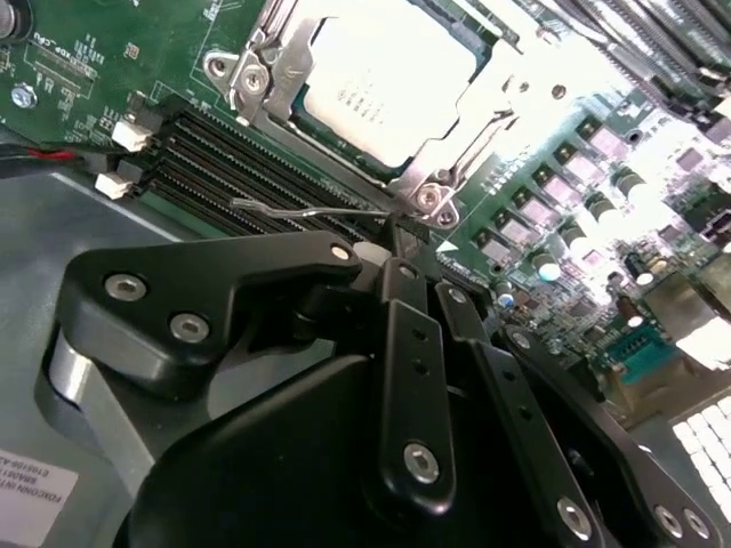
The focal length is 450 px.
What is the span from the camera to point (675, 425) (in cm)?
17.5

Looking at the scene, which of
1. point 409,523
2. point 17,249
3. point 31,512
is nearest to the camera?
point 409,523

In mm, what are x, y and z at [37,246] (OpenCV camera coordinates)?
(-97, -7, 133)

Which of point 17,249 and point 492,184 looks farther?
point 492,184

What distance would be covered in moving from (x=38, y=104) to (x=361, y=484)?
168 millimetres

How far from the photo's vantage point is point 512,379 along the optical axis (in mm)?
97

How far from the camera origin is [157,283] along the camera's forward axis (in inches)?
3.08

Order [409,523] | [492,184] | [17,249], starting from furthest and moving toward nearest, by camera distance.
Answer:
[492,184] > [17,249] > [409,523]

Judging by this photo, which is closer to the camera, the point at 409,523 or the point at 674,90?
the point at 409,523

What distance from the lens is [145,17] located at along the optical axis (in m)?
0.138

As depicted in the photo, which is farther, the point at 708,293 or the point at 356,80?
the point at 708,293

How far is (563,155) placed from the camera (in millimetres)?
152

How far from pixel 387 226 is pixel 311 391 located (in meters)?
0.086

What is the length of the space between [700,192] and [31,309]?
216 millimetres

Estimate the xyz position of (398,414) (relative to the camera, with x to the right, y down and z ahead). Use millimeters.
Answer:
(5, 23, 73)

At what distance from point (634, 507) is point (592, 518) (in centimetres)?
2.1

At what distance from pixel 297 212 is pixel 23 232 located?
0.277 feet

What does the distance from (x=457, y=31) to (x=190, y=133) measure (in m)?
0.094

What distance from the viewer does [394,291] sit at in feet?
0.373

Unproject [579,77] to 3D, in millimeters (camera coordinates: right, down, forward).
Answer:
(67, -60, 140)

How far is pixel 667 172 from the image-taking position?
0.512ft

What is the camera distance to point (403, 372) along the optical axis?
0.083 m

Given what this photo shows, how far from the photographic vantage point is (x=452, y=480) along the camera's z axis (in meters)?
0.066
